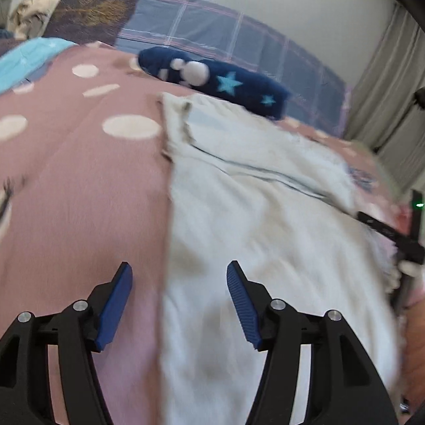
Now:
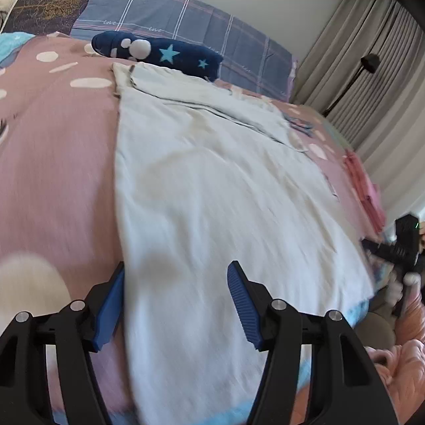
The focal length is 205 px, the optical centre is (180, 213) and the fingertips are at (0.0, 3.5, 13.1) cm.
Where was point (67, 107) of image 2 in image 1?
[95, 180]
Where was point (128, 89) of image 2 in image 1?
[182, 148]
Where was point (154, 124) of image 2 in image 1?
[219, 220]
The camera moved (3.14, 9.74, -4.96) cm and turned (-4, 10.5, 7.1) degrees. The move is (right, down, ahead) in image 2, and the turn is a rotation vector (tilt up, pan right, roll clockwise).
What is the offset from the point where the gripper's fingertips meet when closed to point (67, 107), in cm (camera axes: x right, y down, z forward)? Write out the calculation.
Match in image 1: (95, 180)
Lens distortion: too large to triangulate
Estimated depth ~ 18.9 cm
Right of the camera ~ -13.2 cm
Down from the camera ~ -12.4 cm
Offset = (right, down, depth) - fingertips = (-13.2, -12.4, 18.9) - (0.0, 3.5, 13.1) = (-13.2, -15.9, 5.8) cm
Between the fingers? no
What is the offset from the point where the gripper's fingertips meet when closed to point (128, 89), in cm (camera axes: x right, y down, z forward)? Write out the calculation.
Match in image 1: (182, 148)
Lens distortion: too large to triangulate
Estimated depth ~ 24.7 cm
Right of the camera ~ -7.5 cm
Down from the camera ~ -17.9 cm
Offset = (right, down, depth) - fingertips = (-7.5, -17.9, 24.7) - (0.0, 3.5, 13.1) = (-7.5, -21.4, 11.6) cm
Between the fingers? no
